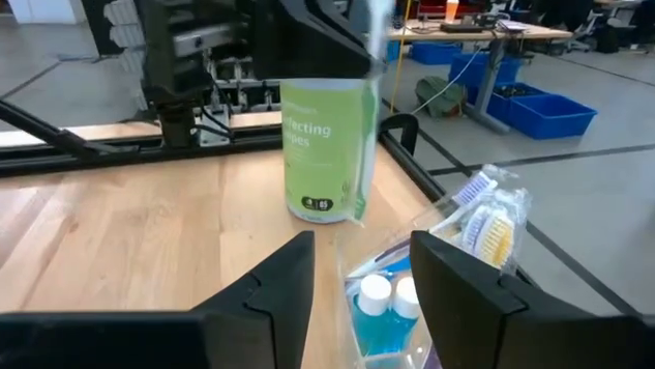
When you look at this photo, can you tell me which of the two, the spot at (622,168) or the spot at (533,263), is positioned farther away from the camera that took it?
spot at (622,168)

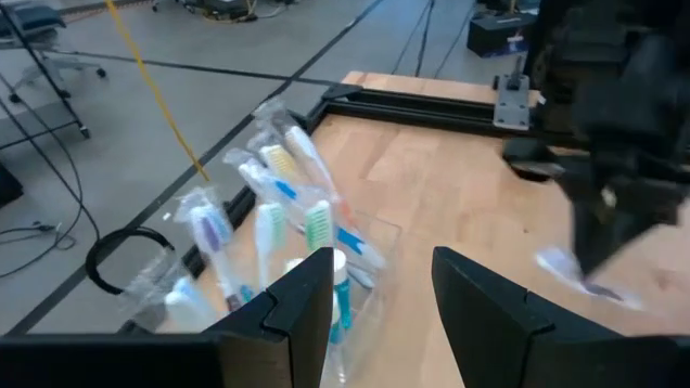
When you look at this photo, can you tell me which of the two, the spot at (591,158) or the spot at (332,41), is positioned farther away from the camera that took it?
spot at (332,41)

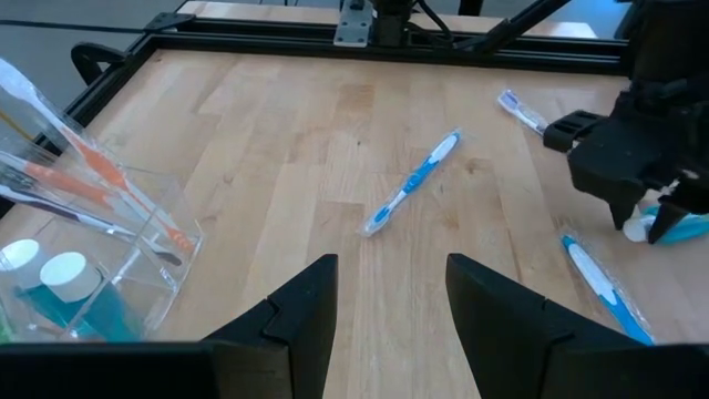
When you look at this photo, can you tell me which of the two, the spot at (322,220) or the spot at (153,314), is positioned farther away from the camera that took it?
spot at (322,220)

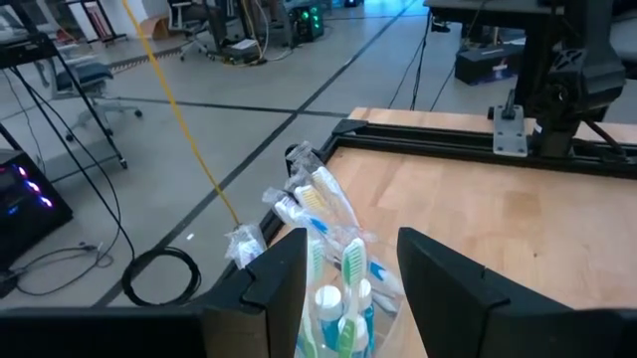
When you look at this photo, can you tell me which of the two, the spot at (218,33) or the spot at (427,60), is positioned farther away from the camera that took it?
spot at (218,33)

